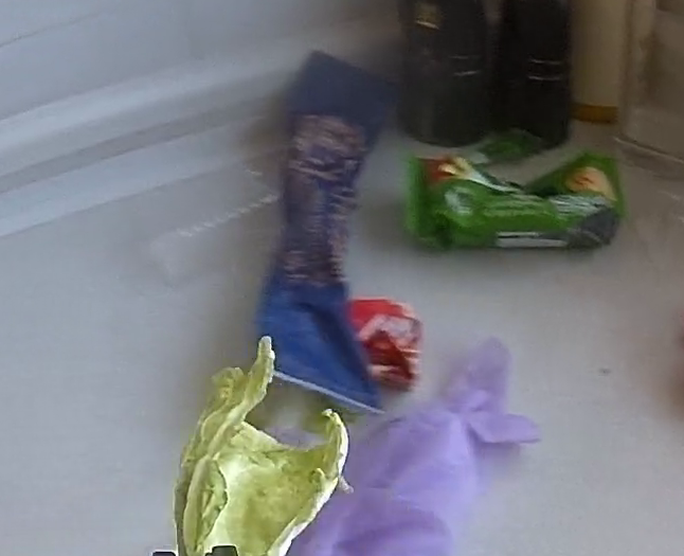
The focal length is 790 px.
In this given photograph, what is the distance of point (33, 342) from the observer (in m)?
0.406

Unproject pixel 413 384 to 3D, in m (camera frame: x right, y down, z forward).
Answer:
(0.034, 0.049, 0.369)

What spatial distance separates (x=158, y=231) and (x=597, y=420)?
272 mm

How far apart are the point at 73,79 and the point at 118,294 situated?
0.463ft

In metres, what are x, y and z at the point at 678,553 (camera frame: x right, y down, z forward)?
(0.149, 0.111, 0.304)

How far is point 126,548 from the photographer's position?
315mm

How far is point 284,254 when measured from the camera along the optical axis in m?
0.388

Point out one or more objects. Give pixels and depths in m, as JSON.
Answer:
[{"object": "green packet", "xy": [516, 203], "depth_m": 0.410}, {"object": "purple glove", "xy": [399, 495], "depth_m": 0.304}, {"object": "small red wrapper", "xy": [389, 336], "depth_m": 0.359}, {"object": "blue wrapper", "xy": [320, 240], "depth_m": 0.384}, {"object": "lettuce leaf", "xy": [251, 484], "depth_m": 0.156}, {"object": "white tabletop", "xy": [675, 548], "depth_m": 0.306}]

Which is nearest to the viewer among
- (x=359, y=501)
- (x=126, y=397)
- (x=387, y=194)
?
(x=359, y=501)

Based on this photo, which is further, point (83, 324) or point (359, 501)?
point (83, 324)

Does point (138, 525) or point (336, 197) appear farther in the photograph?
point (336, 197)

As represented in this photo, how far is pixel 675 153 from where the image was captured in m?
0.474

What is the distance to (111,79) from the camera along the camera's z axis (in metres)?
0.469

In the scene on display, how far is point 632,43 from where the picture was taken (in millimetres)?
470

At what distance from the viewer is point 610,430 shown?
35.1 centimetres

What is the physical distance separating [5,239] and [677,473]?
408mm

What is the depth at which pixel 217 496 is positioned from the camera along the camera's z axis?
0.505 feet

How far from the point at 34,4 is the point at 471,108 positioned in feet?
0.894
